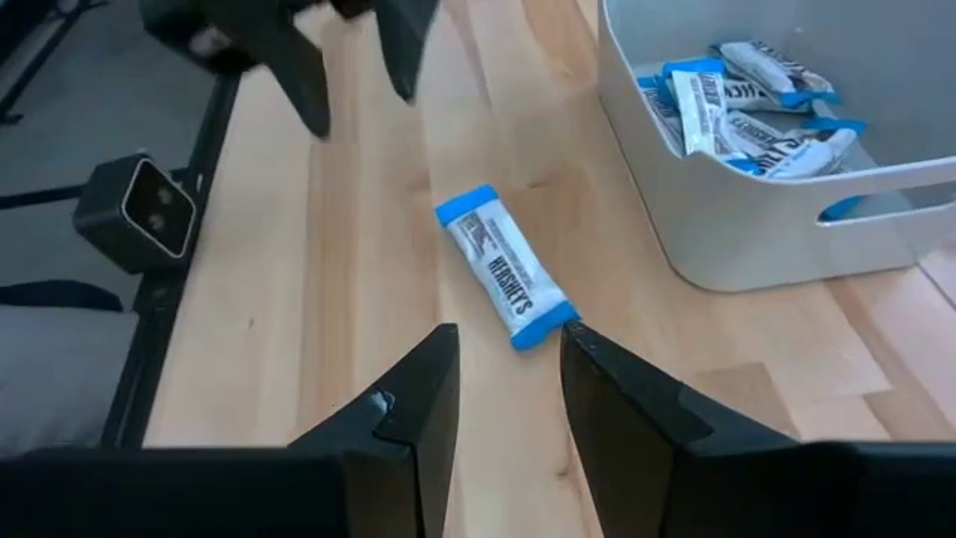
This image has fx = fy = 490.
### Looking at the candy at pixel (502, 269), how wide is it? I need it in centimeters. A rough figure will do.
3 cm

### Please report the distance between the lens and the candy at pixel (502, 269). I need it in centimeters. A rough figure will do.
23 cm

